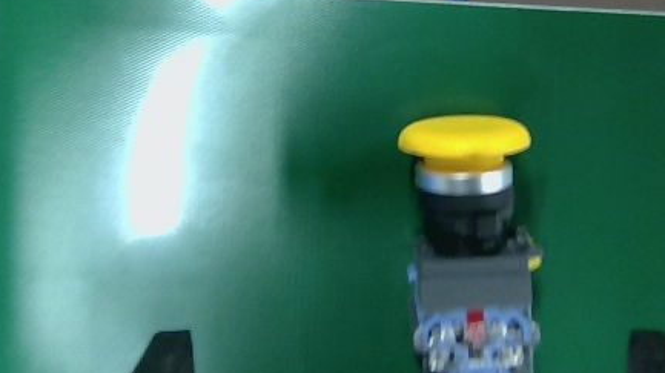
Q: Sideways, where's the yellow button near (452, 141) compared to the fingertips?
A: Right 0.6 in
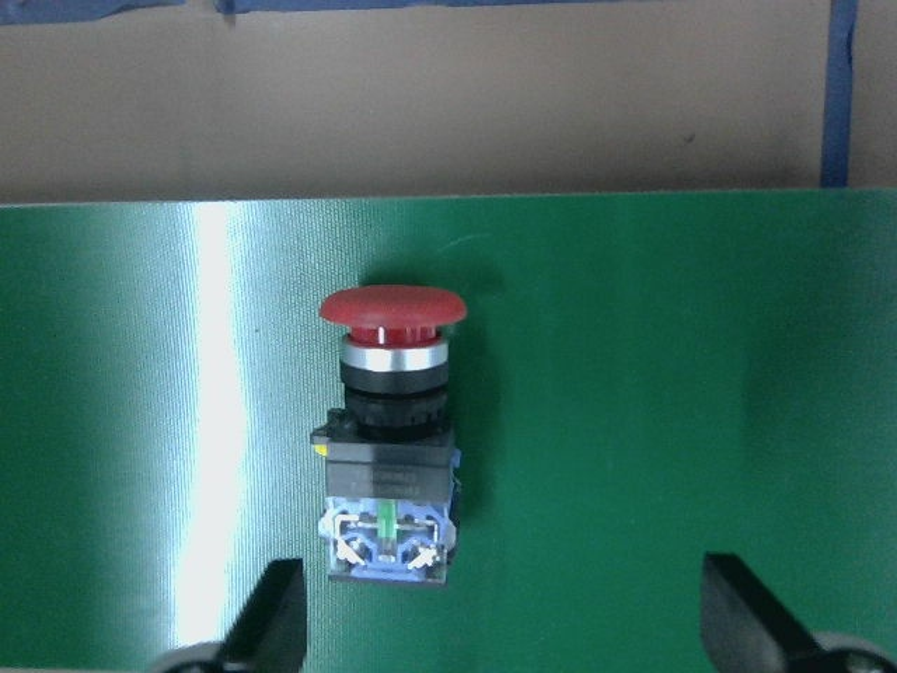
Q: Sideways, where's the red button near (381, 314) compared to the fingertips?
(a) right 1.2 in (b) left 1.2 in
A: (b) left 1.2 in
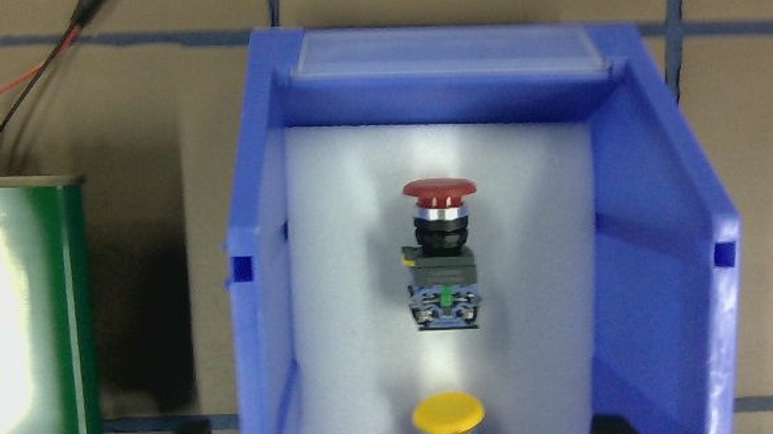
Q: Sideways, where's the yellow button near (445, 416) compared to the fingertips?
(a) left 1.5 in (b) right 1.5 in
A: (b) right 1.5 in
